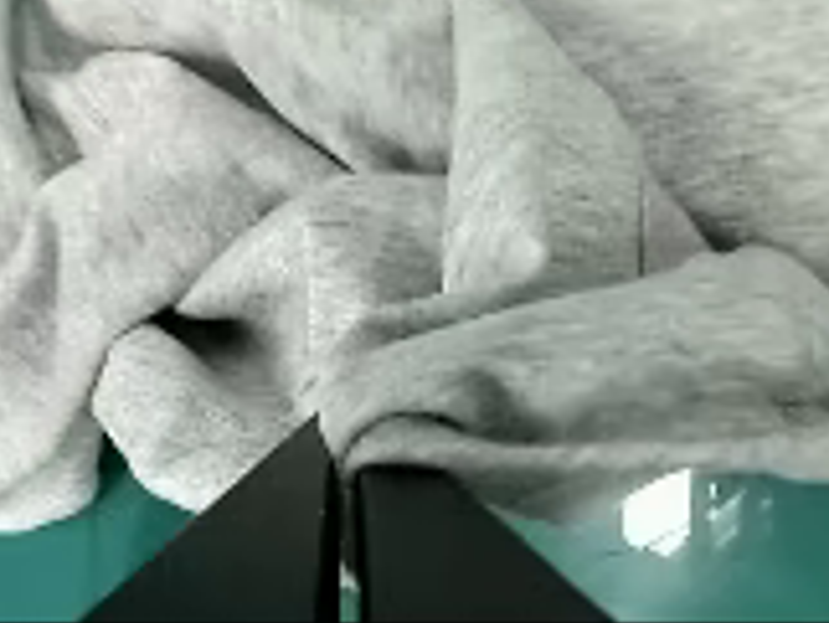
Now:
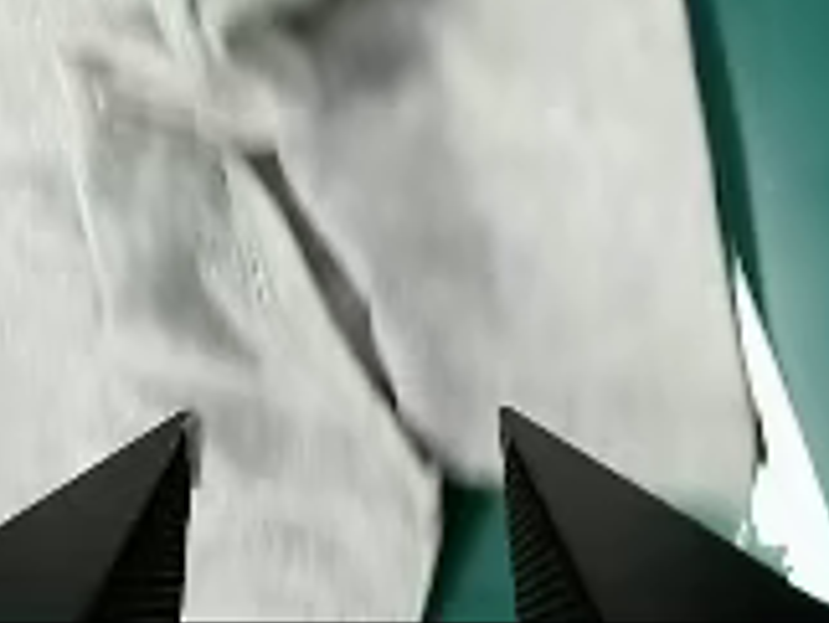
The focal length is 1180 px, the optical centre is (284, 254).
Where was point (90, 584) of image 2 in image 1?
on the gripper
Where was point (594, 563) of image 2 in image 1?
on the gripper
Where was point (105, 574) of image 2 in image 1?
on the gripper
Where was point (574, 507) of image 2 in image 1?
on the gripper
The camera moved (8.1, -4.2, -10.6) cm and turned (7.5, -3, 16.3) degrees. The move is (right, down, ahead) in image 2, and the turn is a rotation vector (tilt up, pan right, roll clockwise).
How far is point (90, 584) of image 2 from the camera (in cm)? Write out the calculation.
Same point in image 1: it moves with the camera, so can't triangulate
Depth by eye ≈ 11.8 cm
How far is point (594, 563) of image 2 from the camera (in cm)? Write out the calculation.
Same point in image 1: it moves with the camera, so can't triangulate
Depth by eye ≈ 12.2 cm
